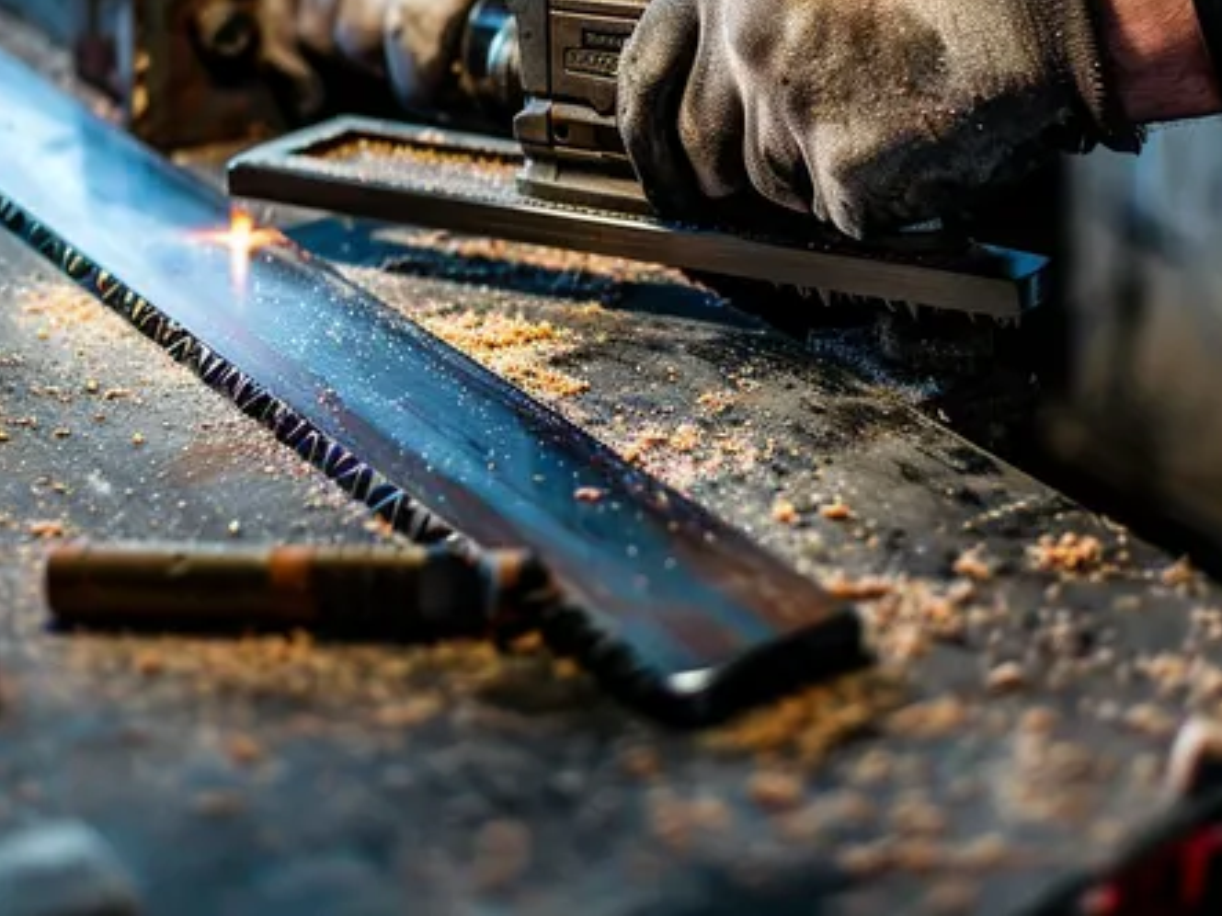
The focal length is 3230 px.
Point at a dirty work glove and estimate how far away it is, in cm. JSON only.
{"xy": [867, 59], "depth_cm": 90.2}
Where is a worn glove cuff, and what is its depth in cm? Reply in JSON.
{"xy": [1068, 17], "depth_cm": 89.3}
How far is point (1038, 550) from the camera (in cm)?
85.6
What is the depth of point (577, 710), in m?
0.790
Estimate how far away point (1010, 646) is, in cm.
81.7
